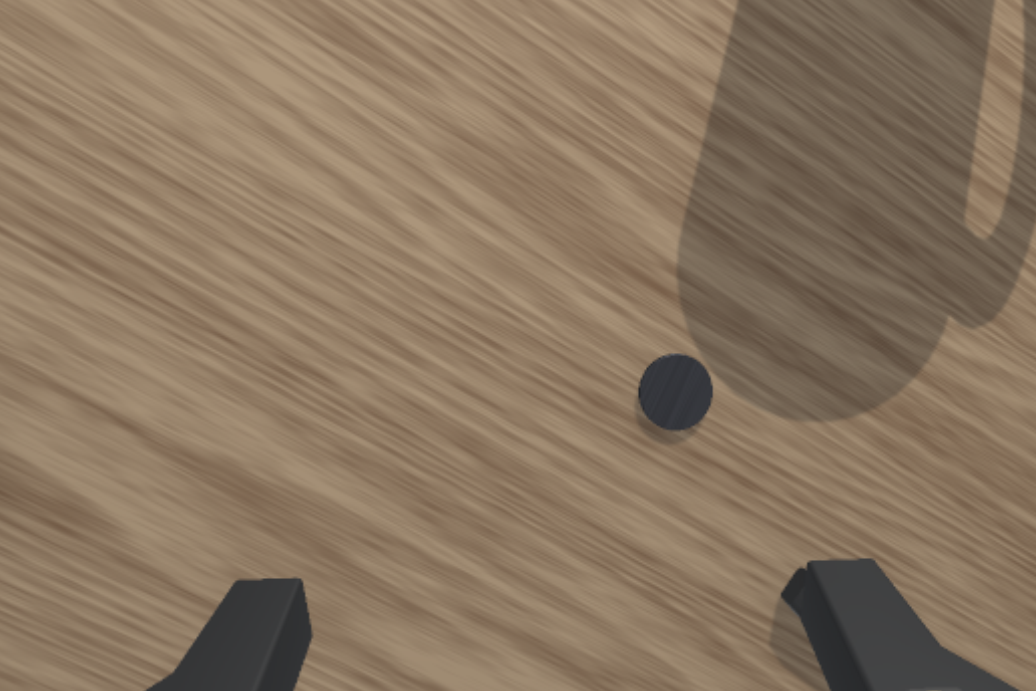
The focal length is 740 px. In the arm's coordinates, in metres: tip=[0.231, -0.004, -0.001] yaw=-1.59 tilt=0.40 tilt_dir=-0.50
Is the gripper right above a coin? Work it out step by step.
Coin: pixel (675, 392)
Where the gripper would land: (481, 443)
Gap right in the picture ≈ 0.052 m
Gap up in the picture ≈ 0.010 m
Picture right, in the arm's axes = (cos(yaw), sin(yaw)) = (cos(-1.59), sin(-1.59)) = (-0.019, -1.000)
Picture up, in the arm's axes = (-sin(yaw), cos(yaw)) = (1.000, -0.019)
Move = gap right * picture right + gap up * picture up = 0.052 * (-0.019, -1.000) + 0.010 * (1.000, -0.019) = (0.009, -0.052) m
New position = tip + move = (0.231, -0.004) + (0.009, -0.052) = (0.240, -0.056) m
Length of the move = sqrt(0.009^2 + (-0.052)^2) = 0.053 m
Lined up (within 0.02 m)? 0.053 >= 0.02, so no
